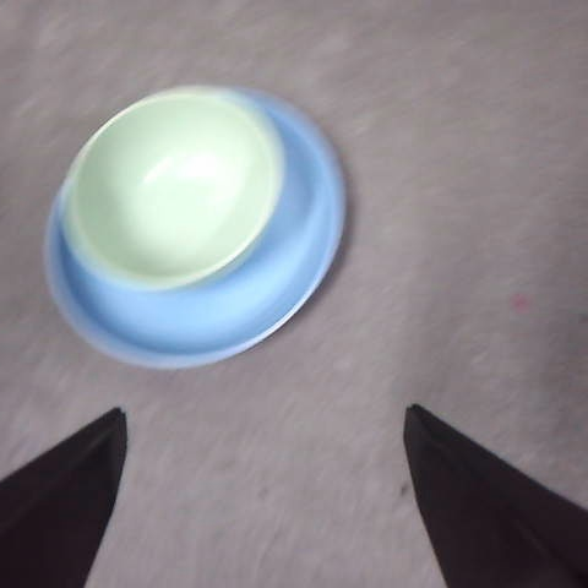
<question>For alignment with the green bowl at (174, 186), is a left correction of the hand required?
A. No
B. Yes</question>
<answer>B</answer>
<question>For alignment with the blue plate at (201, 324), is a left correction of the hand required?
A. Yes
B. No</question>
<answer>A</answer>
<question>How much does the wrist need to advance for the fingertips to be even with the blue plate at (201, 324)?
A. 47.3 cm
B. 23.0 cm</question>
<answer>B</answer>
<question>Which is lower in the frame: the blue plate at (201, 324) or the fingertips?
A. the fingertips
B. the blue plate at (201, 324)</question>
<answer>A</answer>
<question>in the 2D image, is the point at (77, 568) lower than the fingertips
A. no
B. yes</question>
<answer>B</answer>
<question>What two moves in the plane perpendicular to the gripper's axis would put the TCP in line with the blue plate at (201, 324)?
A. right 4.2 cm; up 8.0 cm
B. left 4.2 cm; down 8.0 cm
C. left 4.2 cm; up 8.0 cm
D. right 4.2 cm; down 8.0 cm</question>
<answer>B</answer>
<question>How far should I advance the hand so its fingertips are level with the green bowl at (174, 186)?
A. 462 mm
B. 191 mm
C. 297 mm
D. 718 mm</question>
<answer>C</answer>
